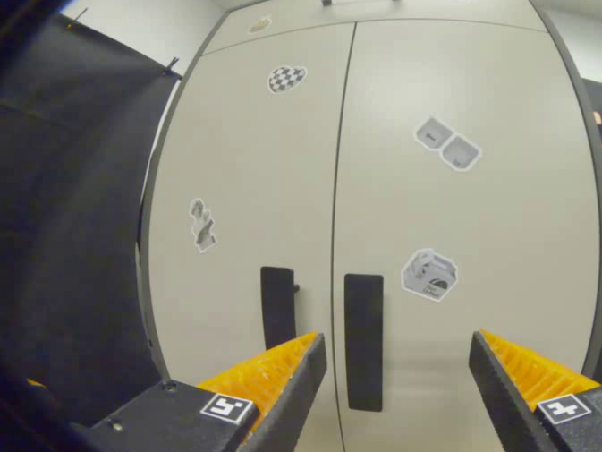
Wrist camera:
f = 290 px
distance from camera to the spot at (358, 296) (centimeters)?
About 20.8 cm.
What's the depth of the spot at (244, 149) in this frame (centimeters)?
About 30.1 cm.
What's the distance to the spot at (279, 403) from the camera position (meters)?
About 0.089 m.
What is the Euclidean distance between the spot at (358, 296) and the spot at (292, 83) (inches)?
About 10.4 in.
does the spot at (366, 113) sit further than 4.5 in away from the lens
Yes.
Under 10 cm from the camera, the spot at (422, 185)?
No.
